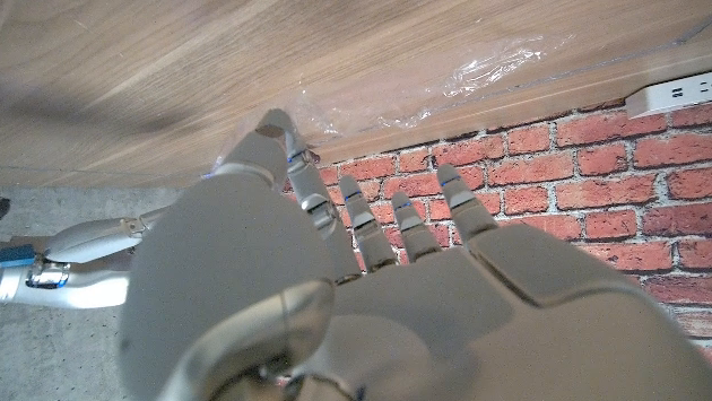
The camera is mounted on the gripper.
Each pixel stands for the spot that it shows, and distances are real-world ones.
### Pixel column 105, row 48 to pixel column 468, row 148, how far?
70.6 cm.

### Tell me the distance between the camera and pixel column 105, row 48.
20.3 cm.

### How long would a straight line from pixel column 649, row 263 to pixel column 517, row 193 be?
28.6 cm.

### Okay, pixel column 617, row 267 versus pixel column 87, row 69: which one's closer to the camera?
Pixel column 87, row 69.

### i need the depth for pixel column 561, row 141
61.9 cm.

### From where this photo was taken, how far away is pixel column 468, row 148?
69.3 cm.

